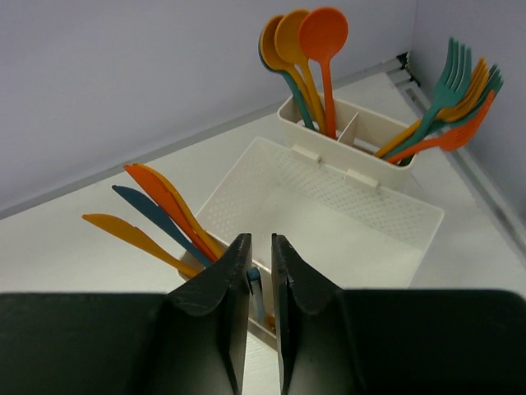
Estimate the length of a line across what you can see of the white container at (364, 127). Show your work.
Actual size ≈ 5.6 cm
Edge pixels: (335, 166), (357, 106)
Size in the image = √((357 - 335)² + (166 - 106)²) = 64 px
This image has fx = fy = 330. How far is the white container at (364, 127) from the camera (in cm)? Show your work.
Depth = focal length × actual size / size in the image = 330 × 5.6 / 64 = 28.9 cm
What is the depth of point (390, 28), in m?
0.47
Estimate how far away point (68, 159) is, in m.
0.53
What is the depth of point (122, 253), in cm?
45.3
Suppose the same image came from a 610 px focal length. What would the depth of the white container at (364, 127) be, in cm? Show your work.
Depth = focal length × actual size / size in the image = 610 × 5.6 / 64 = 53.4 cm
